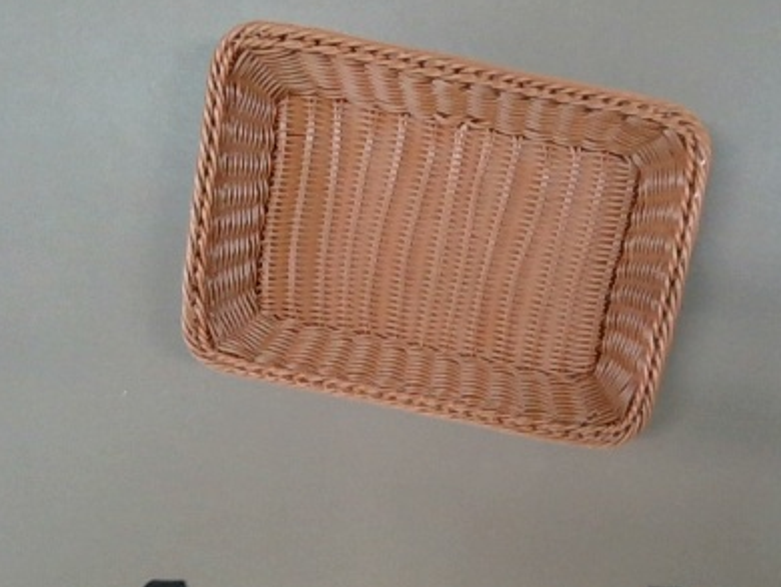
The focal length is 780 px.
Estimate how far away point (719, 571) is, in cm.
64.9
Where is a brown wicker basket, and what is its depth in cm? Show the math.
Location: (431, 233)
Edges: (197, 185), (681, 285)
Size in pixels = √((681 - 197)² + (285 - 185)²) = 494 px
Real size ≈ 34.5 cm
Distance from the camera = focal length × real size / size in pixels = 780 × 34.5 / 494 = 54.5 cm
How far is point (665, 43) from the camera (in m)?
0.57
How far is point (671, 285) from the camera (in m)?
0.54
